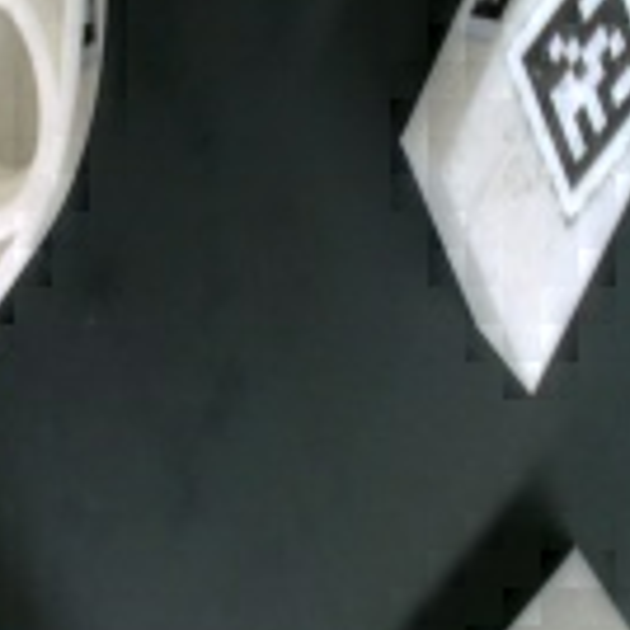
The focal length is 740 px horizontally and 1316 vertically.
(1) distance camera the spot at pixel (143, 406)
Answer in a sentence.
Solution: The spot at pixel (143, 406) has a depth from the camera of 7.6 inches.
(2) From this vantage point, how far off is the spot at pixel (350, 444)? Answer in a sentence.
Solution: Relative to the camera, the spot at pixel (350, 444) sits at a depth of 7.9 inches.
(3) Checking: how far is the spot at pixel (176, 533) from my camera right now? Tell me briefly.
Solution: The depth of the spot at pixel (176, 533) is 7.8 inches.
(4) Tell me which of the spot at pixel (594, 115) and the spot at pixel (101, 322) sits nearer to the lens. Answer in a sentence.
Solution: Of the spot at pixel (594, 115) and the spot at pixel (101, 322), the one in front from the camera's view is the spot at pixel (594, 115).
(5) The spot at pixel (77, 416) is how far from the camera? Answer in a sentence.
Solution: The image puts the spot at pixel (77, 416) at a depth of 7.5 inches.
